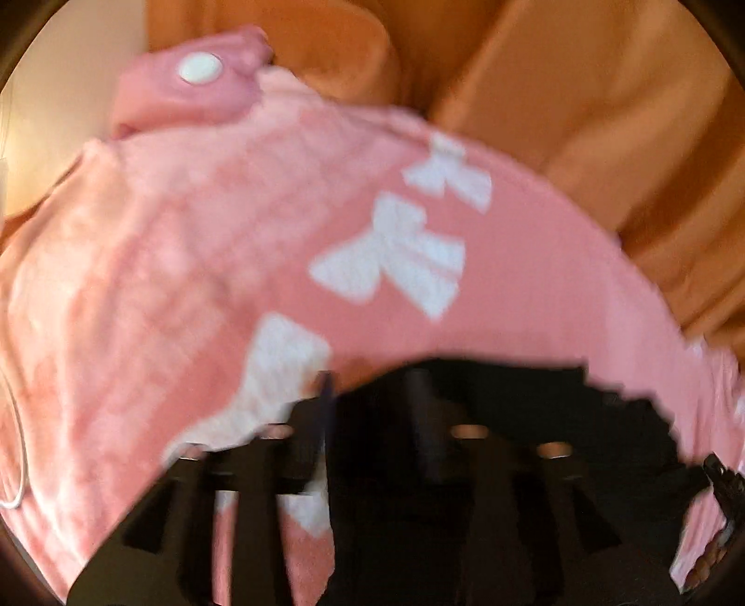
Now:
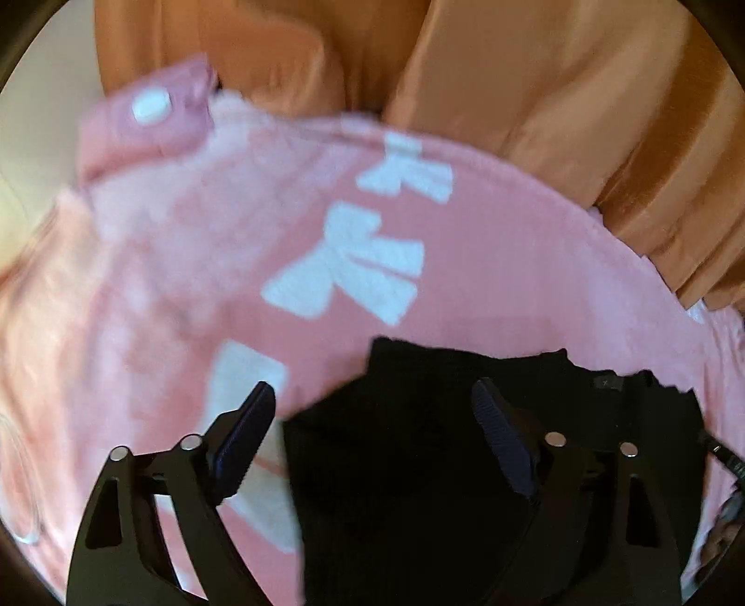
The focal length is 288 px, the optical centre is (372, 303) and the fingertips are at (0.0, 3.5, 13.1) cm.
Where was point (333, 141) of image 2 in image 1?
[382, 133]
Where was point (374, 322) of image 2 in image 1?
[418, 313]
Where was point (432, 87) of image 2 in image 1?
[486, 96]
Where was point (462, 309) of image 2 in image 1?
[497, 312]
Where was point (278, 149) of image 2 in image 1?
[328, 131]
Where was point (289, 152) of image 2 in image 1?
[339, 136]
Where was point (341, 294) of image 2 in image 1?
[388, 282]
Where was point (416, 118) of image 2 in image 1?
[466, 123]
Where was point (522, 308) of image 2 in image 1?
[547, 320]
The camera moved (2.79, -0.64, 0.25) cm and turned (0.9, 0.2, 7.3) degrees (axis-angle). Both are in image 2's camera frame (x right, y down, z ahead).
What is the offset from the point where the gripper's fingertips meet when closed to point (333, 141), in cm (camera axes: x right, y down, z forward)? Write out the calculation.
In image 1: (382, 133)
Lens distortion: too large to triangulate
Depth: about 27.3 cm
Right of the camera: about -4.2 cm
Down from the camera: about -17.4 cm
From the fingertips = (right, down, depth) - fingertips = (-4.2, -17.4, 27.3) - (0.0, 3.5, 13.1) = (-4.2, -20.9, 14.2) cm
Between the fingers? no
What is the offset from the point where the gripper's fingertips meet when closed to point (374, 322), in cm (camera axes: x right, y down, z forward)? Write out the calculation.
In image 1: (418, 313)
Lens distortion: small
Corrected for the turn = (418, 313) rotated by (-0.9, -0.2, -7.3) degrees = (418, 312)
Disparity in x = 418 - 374 = 44 px
Pixels from centre = 418 - 372 = 46 px
Depth = (focal length * move right - pixels from centre * move ahead) / disparity = (288 * 2.79 - 46 * 0.25) / 44 = (803.52 - 11.5) / 44 = 792.02 / 44 = 18.0 cm
Right of the camera = (x - centre x) * depth / focal length = (374 - 372) * 18.0 / 288 = 0.1 cm
Down from the camera = (y - centre y) * depth / focal length = (322 - 303) * 18.0 / 288 = 1.2 cm
From the fingertips = (right, down, depth) - fingertips = (0.1, 1.2, 18.0) - (0.0, 3.5, 13.1) = (0.1, -2.3, 4.9) cm
Between the fingers? no
